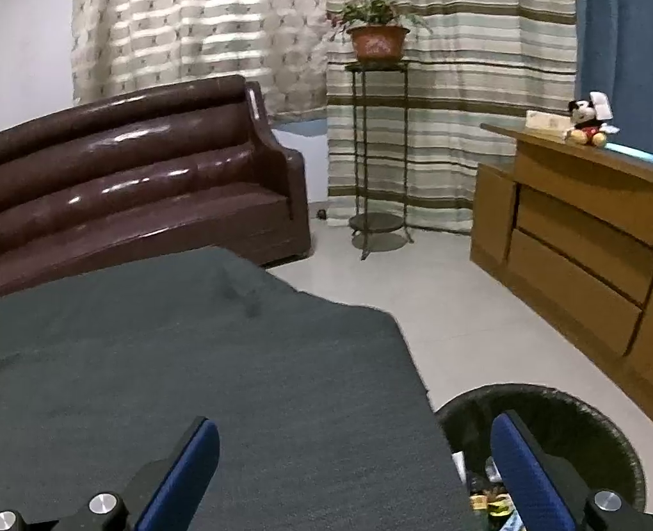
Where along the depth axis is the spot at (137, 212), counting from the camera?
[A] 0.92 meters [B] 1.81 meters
B
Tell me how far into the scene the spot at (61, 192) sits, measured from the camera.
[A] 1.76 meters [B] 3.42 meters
A
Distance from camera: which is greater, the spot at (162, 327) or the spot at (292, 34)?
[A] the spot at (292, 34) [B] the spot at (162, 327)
A
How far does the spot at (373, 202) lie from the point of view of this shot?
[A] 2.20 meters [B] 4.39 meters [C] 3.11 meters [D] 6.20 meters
A
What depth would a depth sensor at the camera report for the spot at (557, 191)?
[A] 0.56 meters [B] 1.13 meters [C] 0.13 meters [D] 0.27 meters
B
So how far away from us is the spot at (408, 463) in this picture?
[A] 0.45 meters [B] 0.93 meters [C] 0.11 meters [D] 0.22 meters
D
